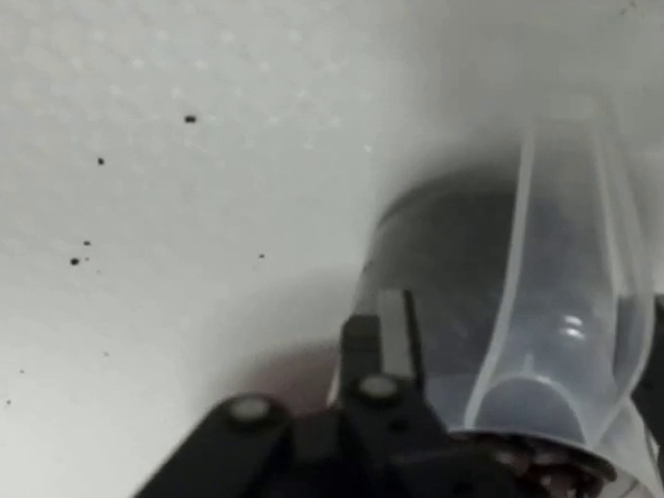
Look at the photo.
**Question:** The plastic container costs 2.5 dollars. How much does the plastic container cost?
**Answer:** The plastic container costs 2.5 dollars.

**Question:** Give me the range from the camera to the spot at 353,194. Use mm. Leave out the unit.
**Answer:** 238

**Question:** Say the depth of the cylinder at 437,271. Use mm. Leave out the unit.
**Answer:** 202

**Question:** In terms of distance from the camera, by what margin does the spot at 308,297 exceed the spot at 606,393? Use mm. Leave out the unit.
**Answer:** 104

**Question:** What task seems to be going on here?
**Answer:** handling a filled container

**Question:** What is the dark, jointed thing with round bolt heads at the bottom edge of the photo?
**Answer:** a robot gripper

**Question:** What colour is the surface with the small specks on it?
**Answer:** white

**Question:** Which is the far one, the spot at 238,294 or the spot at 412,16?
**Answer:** spot at 238,294

